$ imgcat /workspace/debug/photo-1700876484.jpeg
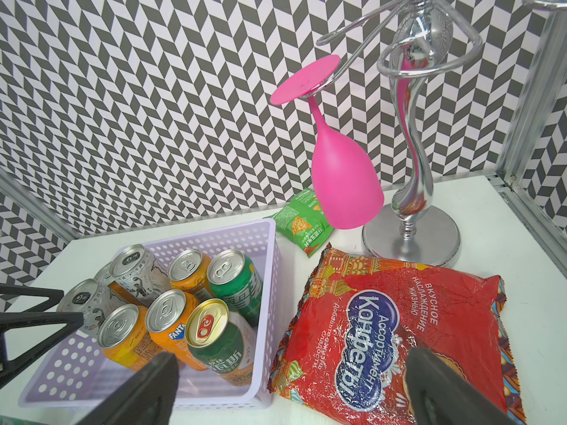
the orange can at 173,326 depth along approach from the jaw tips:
138 mm
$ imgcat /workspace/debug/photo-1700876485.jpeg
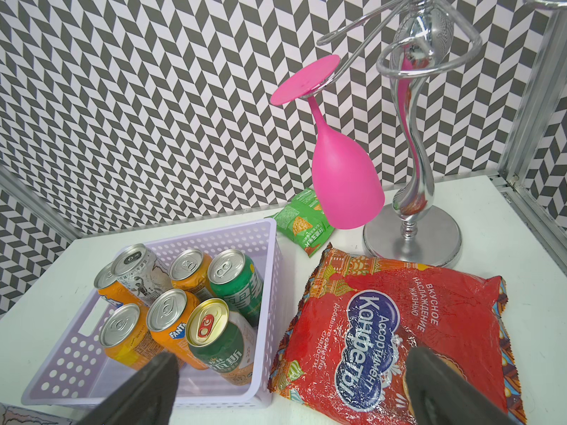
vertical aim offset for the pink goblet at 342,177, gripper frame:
11 mm up
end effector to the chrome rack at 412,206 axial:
248 mm
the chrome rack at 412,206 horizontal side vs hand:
right
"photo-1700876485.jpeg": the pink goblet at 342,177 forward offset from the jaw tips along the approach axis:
203 mm
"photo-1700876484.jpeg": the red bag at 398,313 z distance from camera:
285 mm
